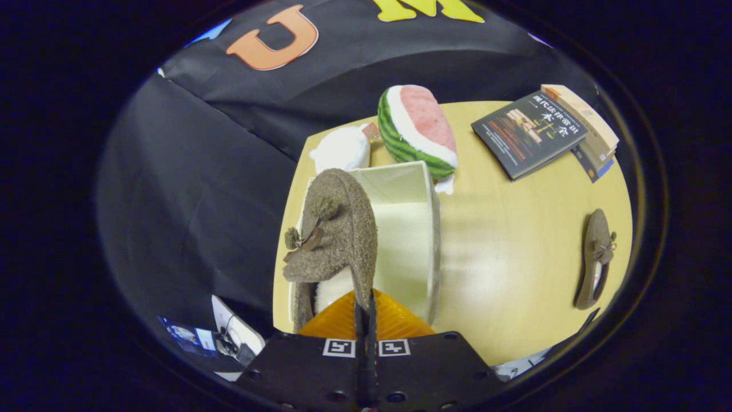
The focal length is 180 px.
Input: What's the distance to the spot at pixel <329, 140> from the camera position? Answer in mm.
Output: 402 millimetres
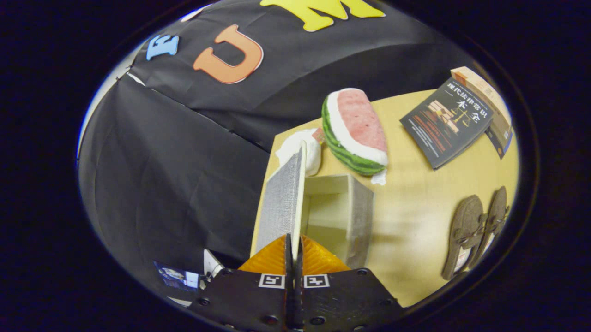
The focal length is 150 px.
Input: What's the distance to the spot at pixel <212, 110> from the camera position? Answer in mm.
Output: 691 millimetres
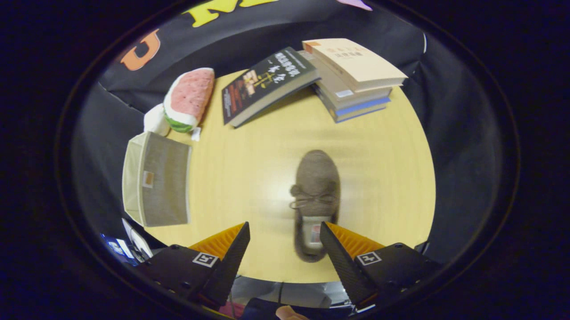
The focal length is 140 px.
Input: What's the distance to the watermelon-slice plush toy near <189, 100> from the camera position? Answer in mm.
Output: 309 millimetres
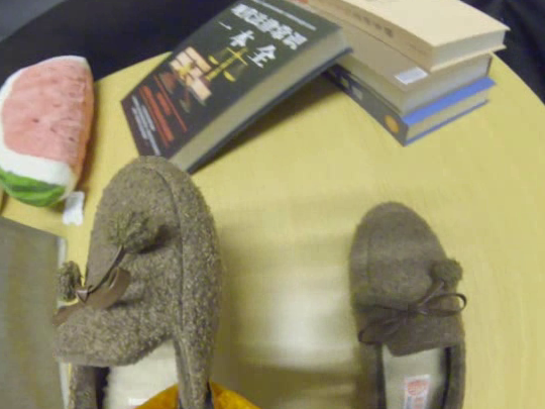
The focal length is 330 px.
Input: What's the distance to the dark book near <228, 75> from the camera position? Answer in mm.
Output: 316 millimetres
